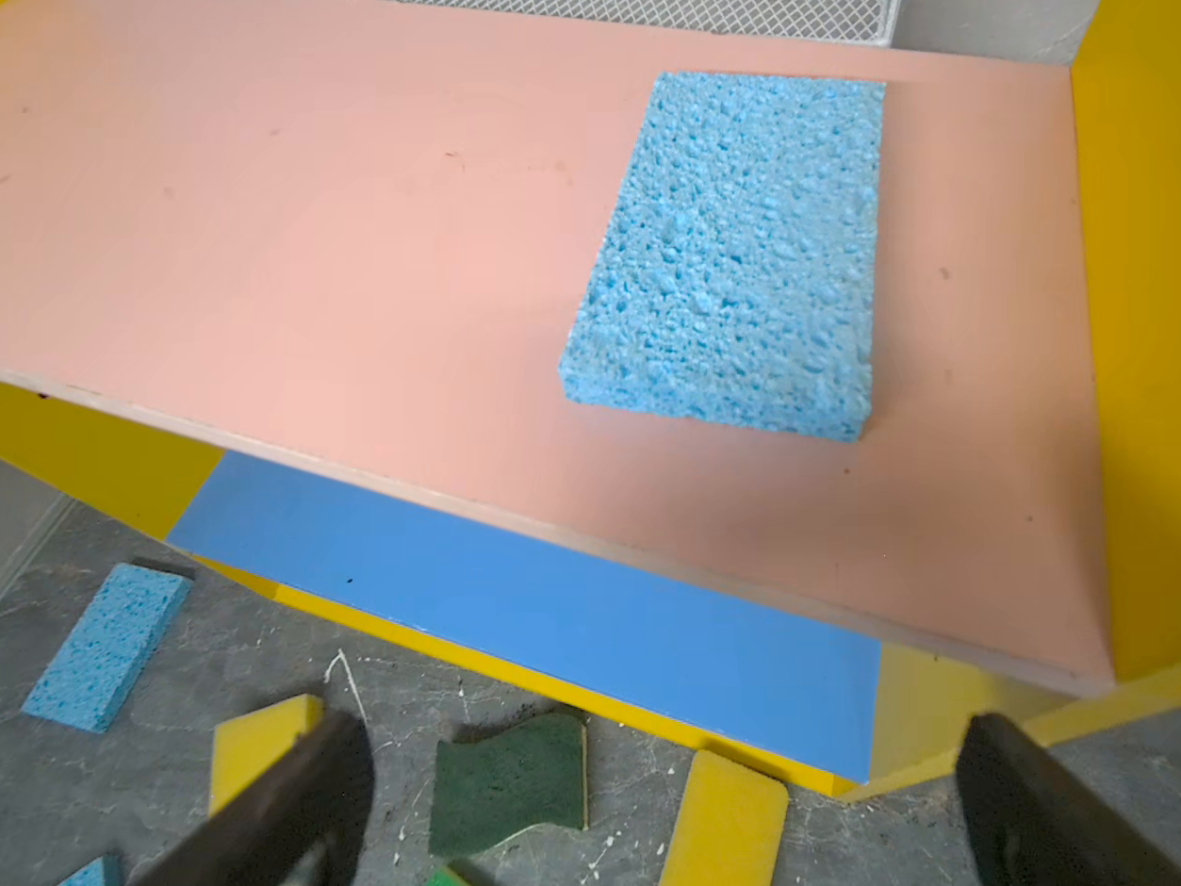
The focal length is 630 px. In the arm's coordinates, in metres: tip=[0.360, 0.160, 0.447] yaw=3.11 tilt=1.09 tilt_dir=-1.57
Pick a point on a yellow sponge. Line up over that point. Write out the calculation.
Yellow sponge: pixel (729, 827)
Going straight down, the gripper lands at: (698, 836)
Gap right in the picture: about 0.021 m
Gap up in the picture: about 0.005 m
Picture right, in the arm's axes = (cos(yaw), sin(yaw)) = (cos(3.11), sin(3.11)) = (-1.000, 0.032)
Picture up, in the arm's axes = (-sin(yaw), cos(yaw)) = (-0.032, -1.000)
Move = gap right * picture right + gap up * picture up = 0.021 * (-1.000, 0.032) + 0.005 * (-0.032, -1.000) = (-0.021, -0.004) m
Target = tip + move = (0.360, 0.160) + (-0.021, -0.004) = (0.339, 0.156) m
Length of the move = sqrt((-0.021)^2 + (-0.004)^2) = 0.021 m
Lined up to begin with (within 0.02 m)? 0.021 >= 0.02, so no
